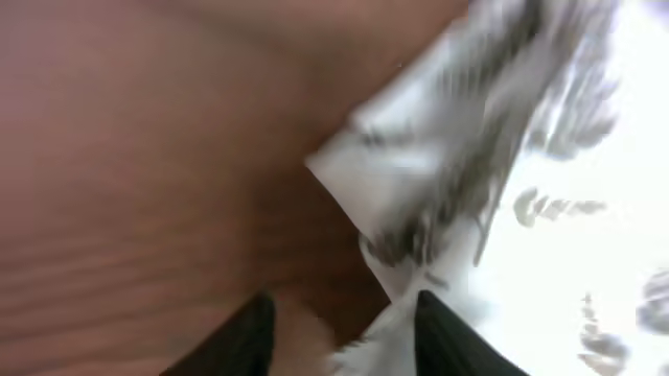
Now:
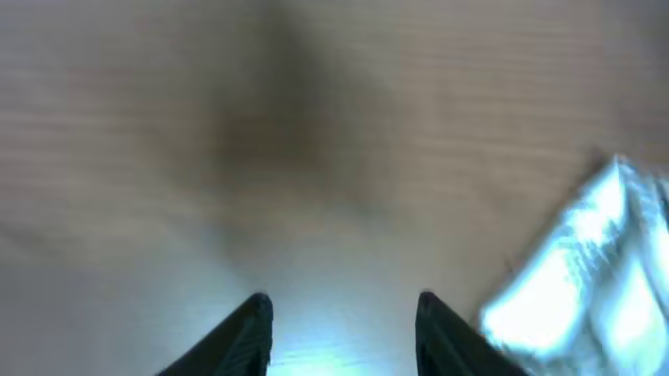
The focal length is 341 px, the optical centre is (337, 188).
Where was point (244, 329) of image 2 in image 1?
on the gripper
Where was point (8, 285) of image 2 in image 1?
out of view
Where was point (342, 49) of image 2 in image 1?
[138, 173]
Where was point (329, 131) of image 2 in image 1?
[135, 267]
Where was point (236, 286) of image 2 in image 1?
out of view
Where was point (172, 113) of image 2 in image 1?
out of view
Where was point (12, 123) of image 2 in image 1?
out of view
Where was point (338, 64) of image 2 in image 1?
[135, 190]
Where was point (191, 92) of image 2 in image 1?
out of view
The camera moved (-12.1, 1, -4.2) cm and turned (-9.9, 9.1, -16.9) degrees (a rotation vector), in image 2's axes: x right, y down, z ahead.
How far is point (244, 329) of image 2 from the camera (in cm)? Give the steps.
Match in image 1: it moves with the camera, so can't triangulate
Depth by eye ~ 7.0 cm
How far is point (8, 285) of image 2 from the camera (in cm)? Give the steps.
Match in image 1: out of view, so can't triangulate
Depth by eye ~ 15.6 cm
